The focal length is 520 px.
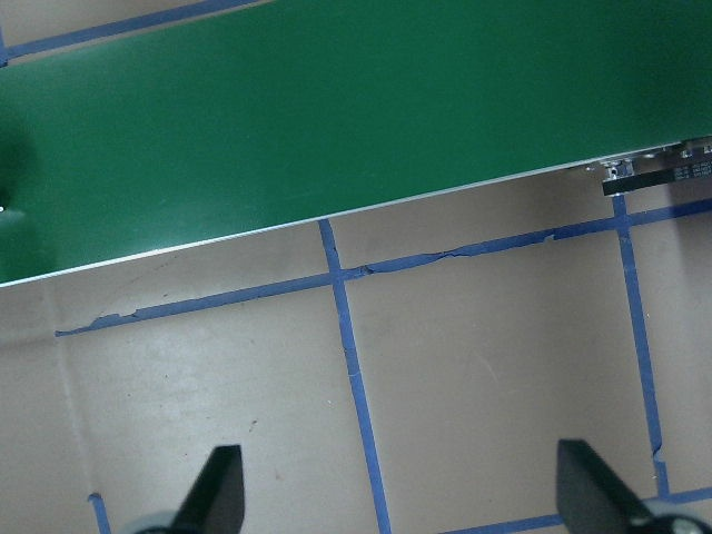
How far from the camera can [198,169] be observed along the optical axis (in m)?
0.36

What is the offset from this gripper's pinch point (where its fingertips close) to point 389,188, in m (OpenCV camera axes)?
(0.010, -0.111, 0.193)

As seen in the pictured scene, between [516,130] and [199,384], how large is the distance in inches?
12.90

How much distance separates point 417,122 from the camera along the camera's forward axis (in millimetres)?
352

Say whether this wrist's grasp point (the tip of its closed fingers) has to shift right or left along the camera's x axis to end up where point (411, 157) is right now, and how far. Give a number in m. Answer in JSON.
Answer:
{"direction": "right", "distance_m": 0.024}

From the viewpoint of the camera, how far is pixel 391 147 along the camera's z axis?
1.159ft

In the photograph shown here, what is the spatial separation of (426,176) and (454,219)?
87mm

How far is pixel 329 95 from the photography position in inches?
13.96

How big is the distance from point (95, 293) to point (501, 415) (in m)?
0.36

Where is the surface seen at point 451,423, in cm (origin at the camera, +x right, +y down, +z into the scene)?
(7.9, 13.4, 44.3)

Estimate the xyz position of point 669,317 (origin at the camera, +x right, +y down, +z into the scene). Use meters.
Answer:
(0.258, 0.042, 0.428)

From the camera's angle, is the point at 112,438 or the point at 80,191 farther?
the point at 112,438

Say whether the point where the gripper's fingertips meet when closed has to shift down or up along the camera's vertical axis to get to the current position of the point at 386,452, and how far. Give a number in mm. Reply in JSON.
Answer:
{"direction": "down", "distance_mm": 103}

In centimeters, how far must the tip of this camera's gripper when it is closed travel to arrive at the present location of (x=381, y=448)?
30.5

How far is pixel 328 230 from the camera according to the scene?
17.08 inches

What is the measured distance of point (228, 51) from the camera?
1.167 ft

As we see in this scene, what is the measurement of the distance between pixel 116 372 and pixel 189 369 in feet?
0.21

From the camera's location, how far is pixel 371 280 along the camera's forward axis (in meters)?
0.44

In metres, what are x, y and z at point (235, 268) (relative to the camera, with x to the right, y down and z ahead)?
(-0.104, 0.001, 0.440)

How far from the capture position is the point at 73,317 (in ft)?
1.47

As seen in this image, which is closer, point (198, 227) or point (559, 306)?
point (198, 227)

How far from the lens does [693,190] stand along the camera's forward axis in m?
0.42

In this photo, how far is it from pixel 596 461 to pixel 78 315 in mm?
439

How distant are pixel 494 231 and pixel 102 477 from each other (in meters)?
0.41

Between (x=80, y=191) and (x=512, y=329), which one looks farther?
(x=512, y=329)
